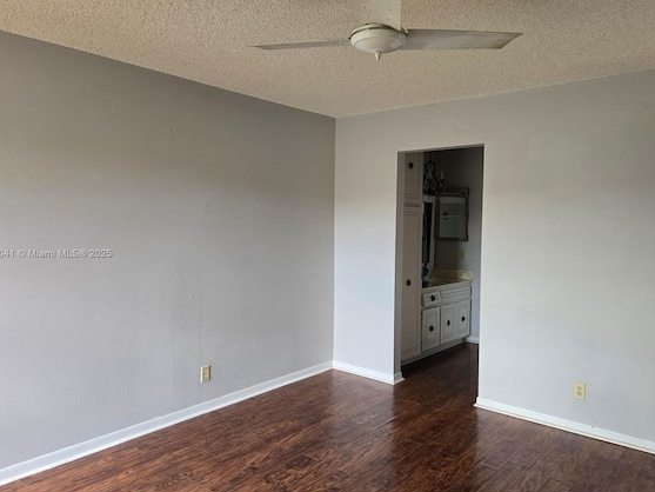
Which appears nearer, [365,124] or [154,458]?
[154,458]

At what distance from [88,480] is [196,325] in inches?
47.7

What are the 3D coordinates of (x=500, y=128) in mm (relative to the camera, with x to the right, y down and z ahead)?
(1354, -915, 3678)

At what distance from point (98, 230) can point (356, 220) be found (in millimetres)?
2365

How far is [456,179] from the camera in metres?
6.03

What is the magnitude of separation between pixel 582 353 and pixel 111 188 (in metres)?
3.42

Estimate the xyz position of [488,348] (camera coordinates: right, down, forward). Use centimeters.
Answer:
(130, 83, 377)

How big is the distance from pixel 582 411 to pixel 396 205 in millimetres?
2202

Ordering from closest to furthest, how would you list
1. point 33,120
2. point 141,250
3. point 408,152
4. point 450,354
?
point 33,120, point 141,250, point 408,152, point 450,354

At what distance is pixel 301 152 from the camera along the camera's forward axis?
4.40 meters

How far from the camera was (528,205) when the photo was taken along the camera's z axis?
3.54 meters

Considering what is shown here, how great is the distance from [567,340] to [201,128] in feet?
10.2

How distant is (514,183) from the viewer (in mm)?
3613

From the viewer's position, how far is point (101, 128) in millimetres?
3035

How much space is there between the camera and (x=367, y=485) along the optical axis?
267 cm

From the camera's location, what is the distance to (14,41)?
2666 millimetres

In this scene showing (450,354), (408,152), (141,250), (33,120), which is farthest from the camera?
(450,354)

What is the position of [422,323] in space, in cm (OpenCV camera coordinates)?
(103, 83, 505)

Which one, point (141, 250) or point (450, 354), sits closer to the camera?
point (141, 250)

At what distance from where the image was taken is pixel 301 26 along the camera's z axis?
8.08ft

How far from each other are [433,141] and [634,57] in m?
1.57

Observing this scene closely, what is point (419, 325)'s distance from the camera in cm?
500
